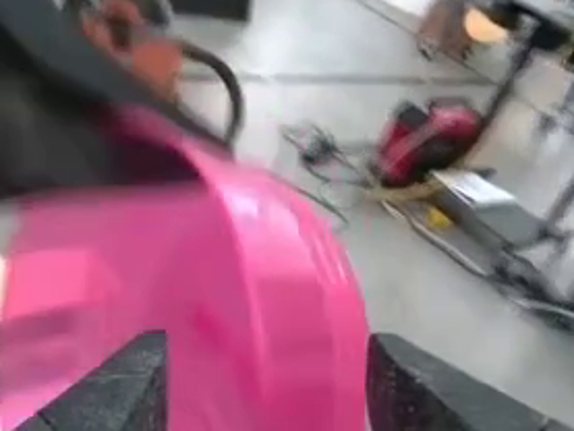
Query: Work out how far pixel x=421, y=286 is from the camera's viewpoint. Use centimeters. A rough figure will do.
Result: approx. 306 centimeters
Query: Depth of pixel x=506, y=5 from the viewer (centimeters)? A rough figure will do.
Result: approx. 323 centimeters
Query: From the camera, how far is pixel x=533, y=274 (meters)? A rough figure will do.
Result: approx. 3.45 meters
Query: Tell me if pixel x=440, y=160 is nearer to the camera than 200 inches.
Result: yes
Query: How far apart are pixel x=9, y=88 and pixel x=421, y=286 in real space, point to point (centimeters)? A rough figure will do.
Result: approx. 300 centimeters
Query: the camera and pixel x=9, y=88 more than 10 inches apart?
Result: no
